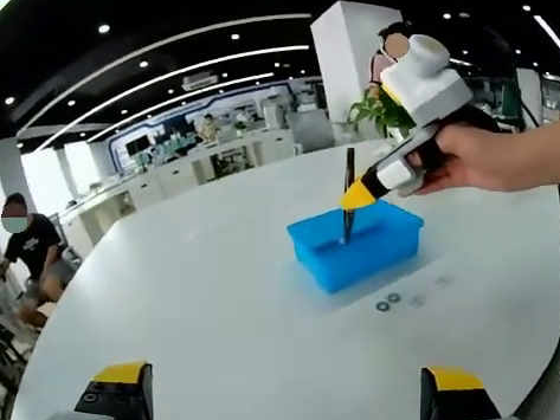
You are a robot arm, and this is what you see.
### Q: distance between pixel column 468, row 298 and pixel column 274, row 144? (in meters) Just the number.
2.573

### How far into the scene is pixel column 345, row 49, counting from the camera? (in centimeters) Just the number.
251.7

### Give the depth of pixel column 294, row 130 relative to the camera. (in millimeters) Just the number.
2492

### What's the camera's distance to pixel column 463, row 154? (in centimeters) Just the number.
16.8

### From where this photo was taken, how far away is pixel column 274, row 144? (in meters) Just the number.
2.648

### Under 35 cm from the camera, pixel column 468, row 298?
yep

